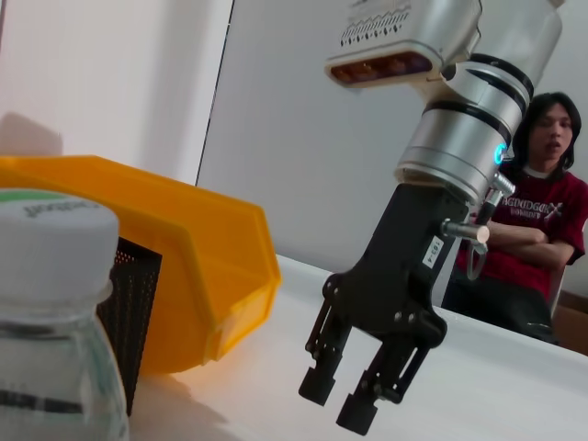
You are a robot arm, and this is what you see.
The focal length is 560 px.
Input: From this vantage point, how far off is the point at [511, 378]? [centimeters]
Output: 57.3 cm or so.
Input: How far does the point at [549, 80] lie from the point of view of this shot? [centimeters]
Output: The point at [549, 80] sits about 222.9 cm away.
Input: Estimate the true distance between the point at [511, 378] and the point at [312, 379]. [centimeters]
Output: That's roughly 30.4 cm.
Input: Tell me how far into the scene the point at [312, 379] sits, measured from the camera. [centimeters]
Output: 36.1 cm.
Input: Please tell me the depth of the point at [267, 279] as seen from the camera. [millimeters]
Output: The depth is 487 mm.
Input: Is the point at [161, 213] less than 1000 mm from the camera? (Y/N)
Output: Y.
